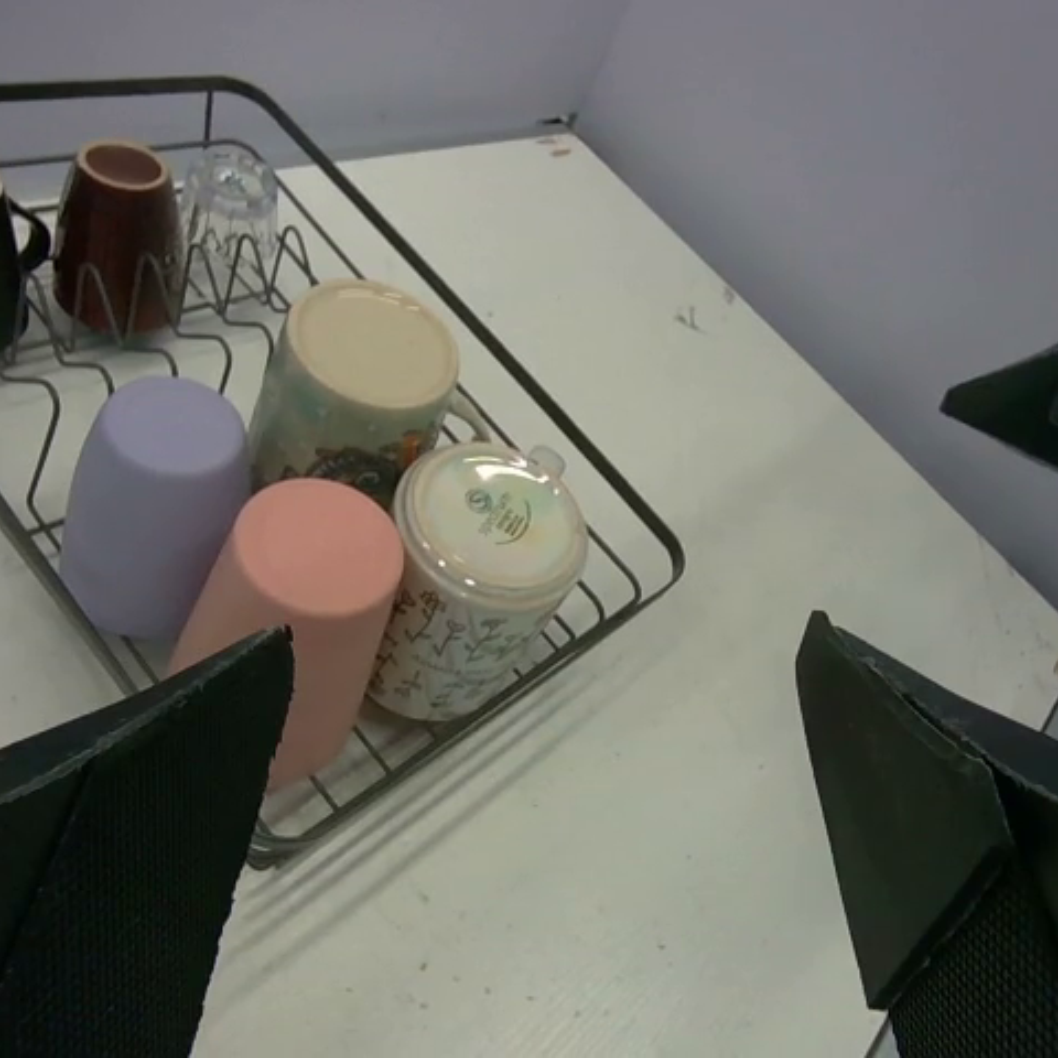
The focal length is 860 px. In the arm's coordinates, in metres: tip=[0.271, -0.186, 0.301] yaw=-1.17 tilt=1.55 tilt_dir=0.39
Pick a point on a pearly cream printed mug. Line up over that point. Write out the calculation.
Pearly cream printed mug: at (490, 523)
Going straight down, the gripper lands at: (286, 1016)
Offset right in the picture ≈ 0.028 m
Offset up in the picture ≈ 0.161 m
Picture right, in the arm's axes = (cos(yaw), sin(yaw)) = (cos(-1.17), sin(-1.17)) = (0.390, -0.921)
Picture up, in the arm's axes = (-sin(yaw), cos(yaw)) = (0.921, 0.390)
Move = offset right · picture right + offset up · picture up = 0.028 · (0.390, -0.921) + 0.161 · (0.921, 0.390) = (0.159, 0.037) m
Goal = tip + move = (0.271, -0.186) + (0.159, 0.037) = (0.430, -0.149) m
Length of the move = √(0.159² + 0.037²) = 0.163 m
Lined up before the move (within 0.02 m)? 0.163 ≥ 0.02, so no
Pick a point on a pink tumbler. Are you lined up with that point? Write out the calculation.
Pink tumbler: at (314, 552)
Going straight down, the gripper lands at: (286, 1016)
Offset right in the picture ≈ -0.039 m (as if seen from straight overhead; perspective puts the point's pixel right of the landing spot)
Offset up in the picture ≈ 0.114 m
Picture right, in the arm's axes = (cos(yaw), sin(yaw)) = (cos(-1.17), sin(-1.17)) = (0.390, -0.921)
Picture up, in the arm's axes = (-sin(yaw), cos(yaw)) = (0.921, 0.390)
Move = offset right · picture right + offset up · picture up = -0.039 · (0.390, -0.921) + 0.114 · (0.921, 0.390) = (0.090, 0.080) m
Goal = tip + move = (0.271, -0.186) + (0.090, 0.080) = (0.361, -0.106) m
Length of the move = √(0.090² + 0.080²) = 0.120 m
Lined up (within 0.02 m)? 0.120 ≥ 0.02, so no
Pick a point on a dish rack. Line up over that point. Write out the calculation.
Dish rack: at (9, 413)
Going straight down, the gripper lands at: (286, 1016)
Offset right in the picture ≈ -0.202 m
Offset up in the picture ≈ 0.266 m
Picture right, in the arm's axes = (cos(yaw), sin(yaw)) = (cos(-1.17), sin(-1.17)) = (0.390, -0.921)
Picture up, in the arm's axes = (-sin(yaw), cos(yaw)) = (0.921, 0.390)
Move = offset right · picture right + offset up · picture up = -0.202 · (0.390, -0.921) + 0.266 · (0.921, 0.390) = (0.166, 0.290) m
Goal = tip + move = (0.271, -0.186) + (0.166, 0.290) = (0.437, 0.104) m
Length of the move = √(0.166² + 0.290²) = 0.334 m
Lined up before the move (within 0.02 m)? 0.334 ≥ 0.02, so no
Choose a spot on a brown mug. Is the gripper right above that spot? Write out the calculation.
Brown mug: at (117, 225)
Going straight down, the gripper lands at: (286, 1016)
Offset right in the picture ≈ -0.172 m
Offset up in the picture ≈ 0.328 m
Picture right, in the arm's axes = (cos(yaw), sin(yaw)) = (cos(-1.17), sin(-1.17)) = (0.390, -0.921)
Picture up, in the arm's axes = (-sin(yaw), cos(yaw)) = (0.921, 0.390)
Move = offset right · picture right + offset up · picture up = -0.172 · (0.390, -0.921) + 0.328 · (0.921, 0.390) = (0.235, 0.286) m
Goal = tip + move = (0.271, -0.186) + (0.235, 0.286) = (0.506, 0.100) m
Length of the move = √(0.235² + 0.286²) = 0.370 m
Lined up (within 0.02 m)? 0.370 ≥ 0.02, so no
